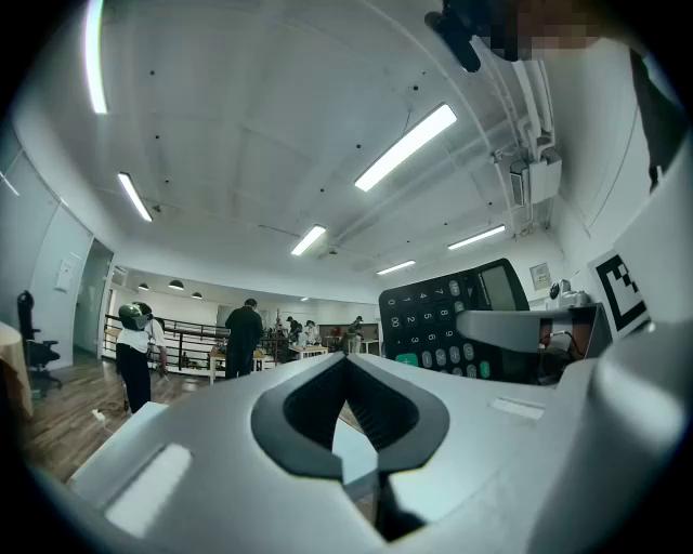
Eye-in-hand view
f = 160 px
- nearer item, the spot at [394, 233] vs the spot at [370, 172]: spot at [370, 172]
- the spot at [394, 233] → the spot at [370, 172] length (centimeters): 244
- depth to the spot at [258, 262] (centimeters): 392
